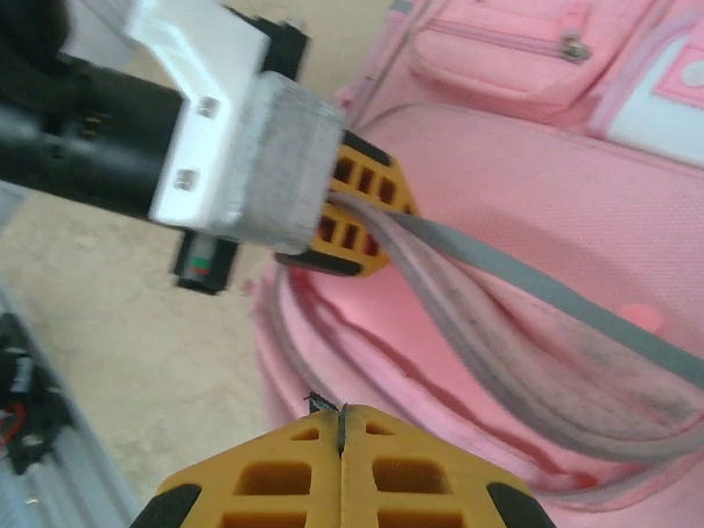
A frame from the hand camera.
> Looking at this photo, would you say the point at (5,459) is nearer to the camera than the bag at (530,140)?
No.
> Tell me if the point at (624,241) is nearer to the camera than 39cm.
Yes.
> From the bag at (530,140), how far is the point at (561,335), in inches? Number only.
3.9
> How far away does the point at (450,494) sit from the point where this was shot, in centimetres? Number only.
6.1
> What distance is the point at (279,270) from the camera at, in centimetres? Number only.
27.6
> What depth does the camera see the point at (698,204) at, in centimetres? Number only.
18.1
